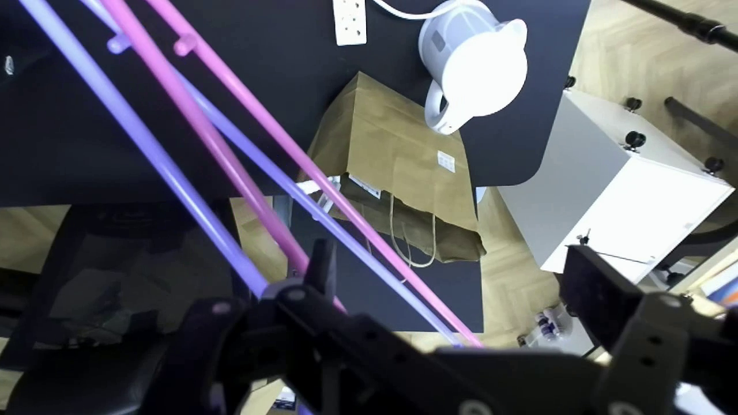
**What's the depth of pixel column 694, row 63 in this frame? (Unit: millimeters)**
around 1625 mm

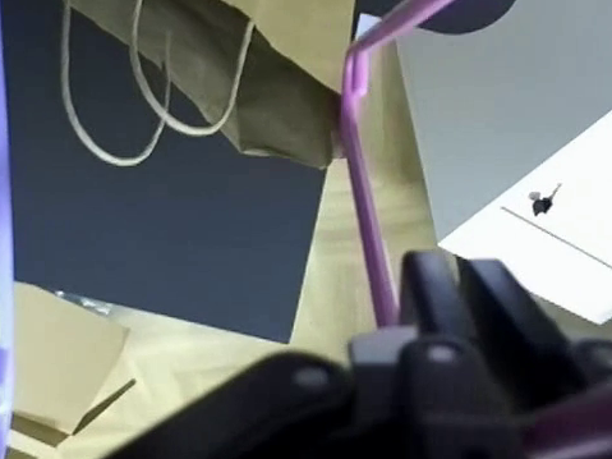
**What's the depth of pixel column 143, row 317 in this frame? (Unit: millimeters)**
around 2464 mm

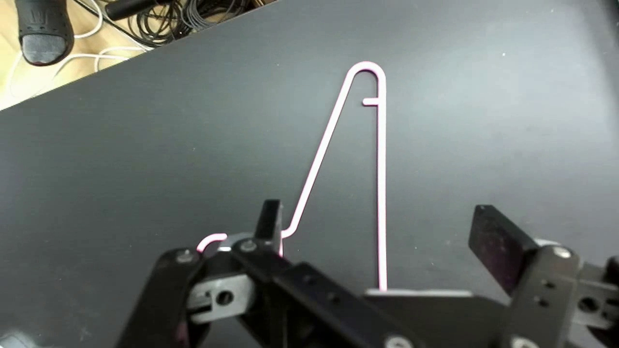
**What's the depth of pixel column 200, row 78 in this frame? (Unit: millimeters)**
around 375 mm

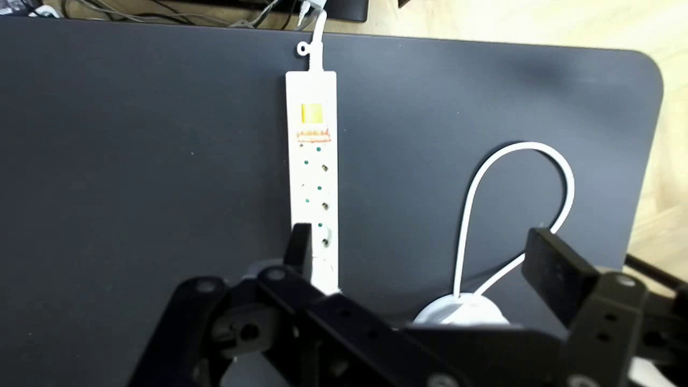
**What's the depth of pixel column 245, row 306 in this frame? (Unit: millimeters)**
around 111 mm

